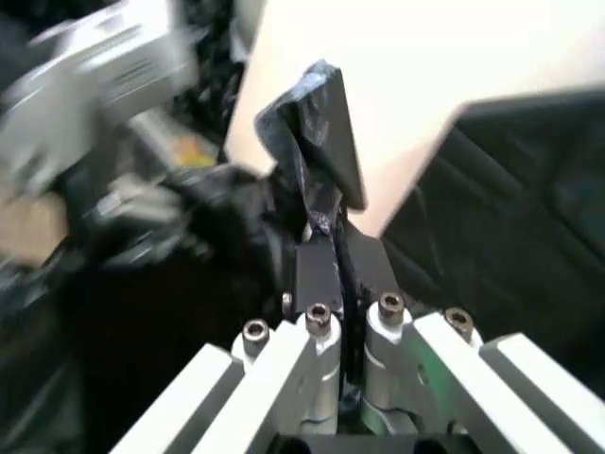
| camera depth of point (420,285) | 14.5in |
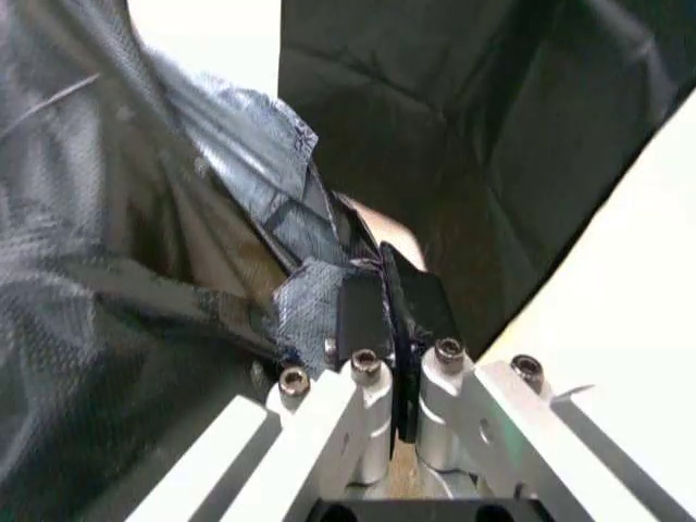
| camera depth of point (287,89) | 13.9in |
